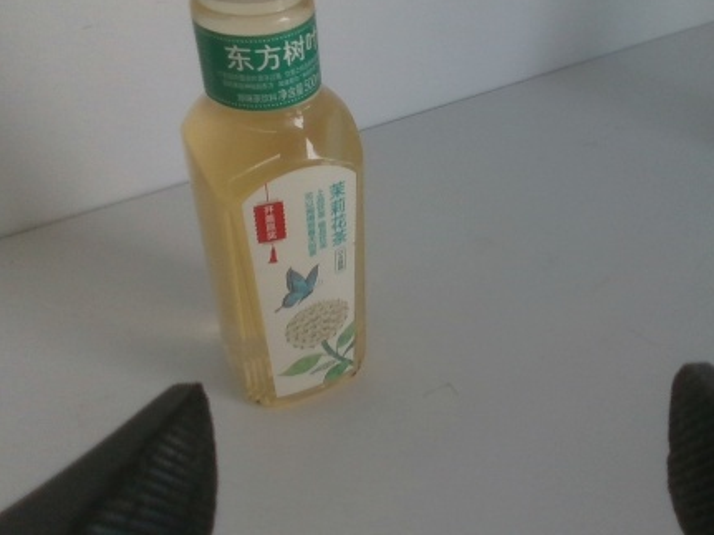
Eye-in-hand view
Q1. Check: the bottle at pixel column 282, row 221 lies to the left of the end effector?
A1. yes

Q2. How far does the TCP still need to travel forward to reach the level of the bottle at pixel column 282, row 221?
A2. 16 centimetres

